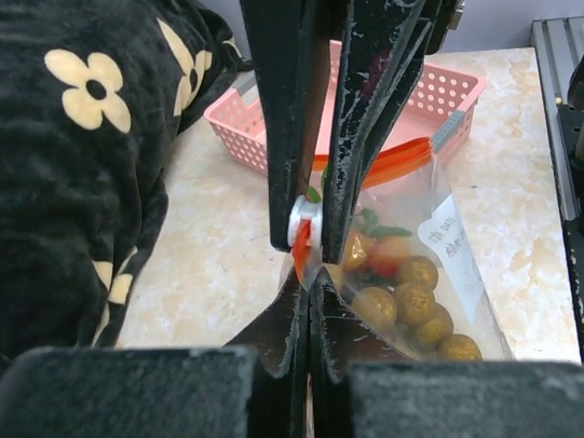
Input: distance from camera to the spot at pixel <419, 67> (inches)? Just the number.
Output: 5.6
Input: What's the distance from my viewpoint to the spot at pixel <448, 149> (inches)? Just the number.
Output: 19.0
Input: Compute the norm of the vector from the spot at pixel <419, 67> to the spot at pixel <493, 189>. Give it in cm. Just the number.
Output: 37.9
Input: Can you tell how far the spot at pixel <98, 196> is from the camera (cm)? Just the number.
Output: 48.3
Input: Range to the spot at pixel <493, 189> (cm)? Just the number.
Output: 47.2
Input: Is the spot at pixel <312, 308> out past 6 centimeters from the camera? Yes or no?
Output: yes
